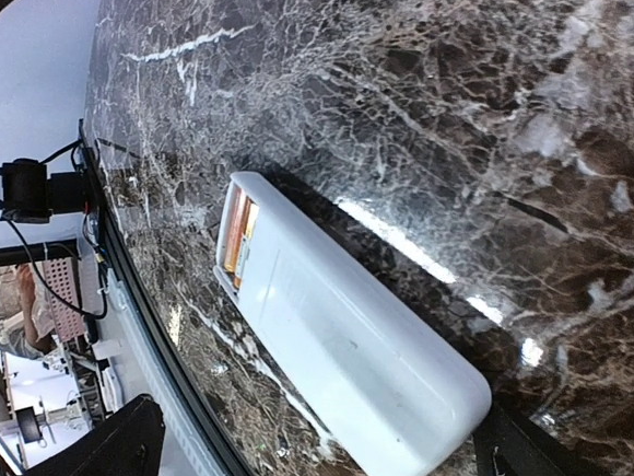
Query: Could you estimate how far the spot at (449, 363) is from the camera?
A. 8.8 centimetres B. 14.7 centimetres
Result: A
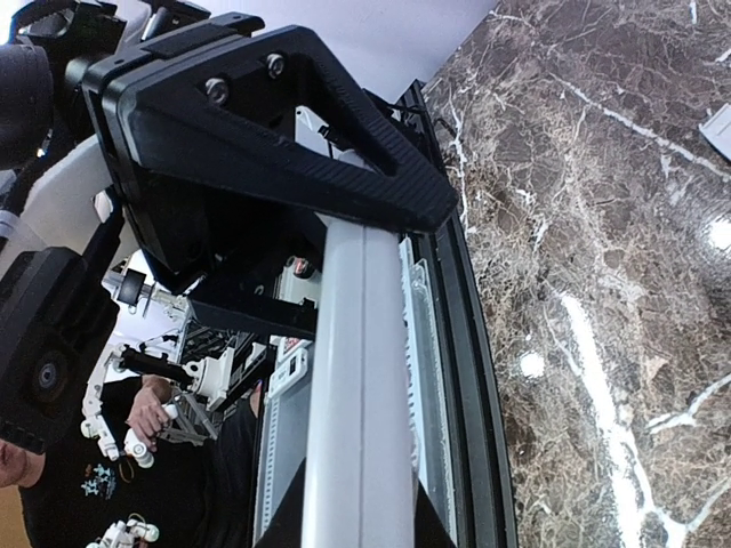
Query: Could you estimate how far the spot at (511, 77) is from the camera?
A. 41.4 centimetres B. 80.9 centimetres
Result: A
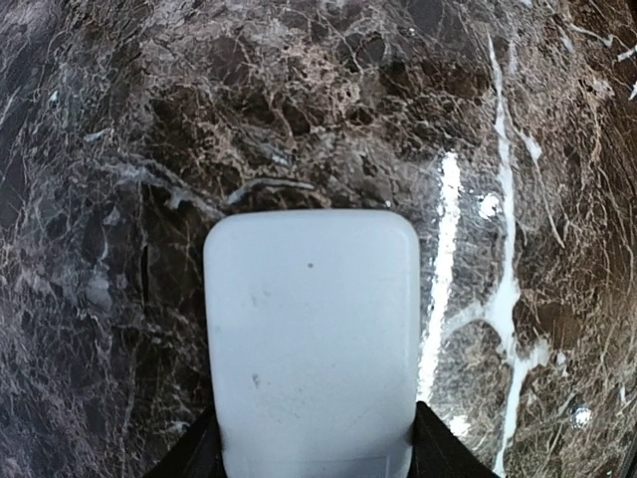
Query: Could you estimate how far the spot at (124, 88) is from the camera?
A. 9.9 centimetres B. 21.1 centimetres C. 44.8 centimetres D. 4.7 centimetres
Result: A
